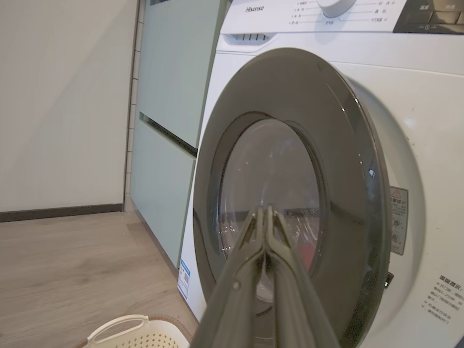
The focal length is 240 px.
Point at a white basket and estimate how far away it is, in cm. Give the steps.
Position in the image: (155, 334)
Opposite edges: (94, 331), (181, 331)
Size in pixels = 181 - 94 = 87 px
Actual size ≈ 17.6 cm
Distance = focal length · actual size / size in pixels = 240 · 17.6 / 87 = 48.6 cm
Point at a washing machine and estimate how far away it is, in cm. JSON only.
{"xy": [387, 123], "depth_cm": 29.8}
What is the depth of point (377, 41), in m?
0.29
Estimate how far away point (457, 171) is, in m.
0.24
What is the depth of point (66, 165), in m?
0.97
